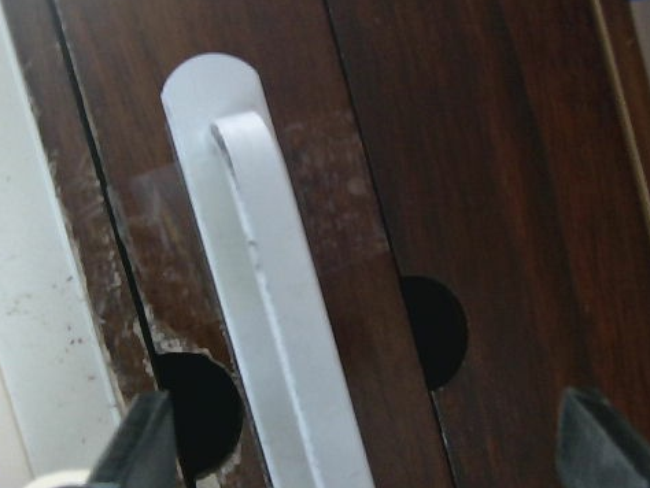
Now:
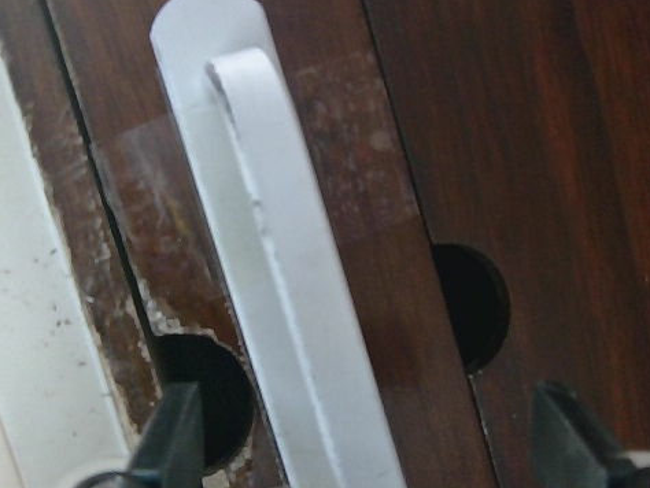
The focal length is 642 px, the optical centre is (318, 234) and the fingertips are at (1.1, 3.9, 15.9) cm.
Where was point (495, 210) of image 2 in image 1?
[455, 247]
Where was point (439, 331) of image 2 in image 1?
[405, 352]
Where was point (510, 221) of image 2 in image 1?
[468, 257]
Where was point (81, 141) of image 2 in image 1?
[98, 184]
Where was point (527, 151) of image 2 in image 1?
[483, 197]
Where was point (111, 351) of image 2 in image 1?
[119, 367]
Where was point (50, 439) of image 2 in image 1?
[61, 445]
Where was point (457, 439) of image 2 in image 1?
[420, 448]
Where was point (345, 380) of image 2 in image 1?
[324, 392]
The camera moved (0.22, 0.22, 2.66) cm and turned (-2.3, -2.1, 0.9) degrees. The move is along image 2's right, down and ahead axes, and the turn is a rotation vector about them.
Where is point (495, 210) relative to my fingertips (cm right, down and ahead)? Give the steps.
Match in image 1: (455, 247)
Lens distortion: small
Corrected for the turn = (455, 247) rotated by (2.3, 2.1, -0.9) degrees = (480, 219)
Parallax in x = 480 − 495 = -15 px
Pixels from centre = 480 − 318 = 162 px
Depth = (focal length × move right − pixels from centre × move ahead) / parallax = (642 × 0.22 − 162 × 2.66) / (-15) = (141.24 − 430.92) / (-15) = -289.68 / (-15) = 19.3 cm
Right of the camera = (x − centre x) × depth / focal length = (495 − 318) × 19.3 / 642 = 5.3 cm
Down from the camera = (y − centre y) × depth / focal length = (210 − 234) × 19.3 / 642 = -0.7 cm
Offset = (right, down, depth) − fingertips = (5.3, -0.7, 19.3) − (1.1, 3.9, 15.9) = (4.2, -4.6, 3.4) cm
Between the fingers? no
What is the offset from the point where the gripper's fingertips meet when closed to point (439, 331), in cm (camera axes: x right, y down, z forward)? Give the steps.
Match in image 1: (405, 352)
Lens distortion: small
Corrected for the turn = (405, 352) rotated by (2.3, 2.1, -0.9) degrees = (430, 325)
Parallax in x = 430 − 439 = -9 px, too small to triangulate
Depth ≈ 18.2 cm
Right of the camera = (x − centre x) × depth / focal length = (439 − 318) × 18.2 / 642 = 3.4 cm
Down from the camera = (y − centre y) × depth / focal length = (331 − 234) × 18.2 / 642 = 2.7 cm
Offset = (right, down, depth) − fingertips = (3.4, 2.7, 18.2) − (1.1, 3.9, 15.9) = (2.3, -1.2, 2.3) cm
Between the fingers? no
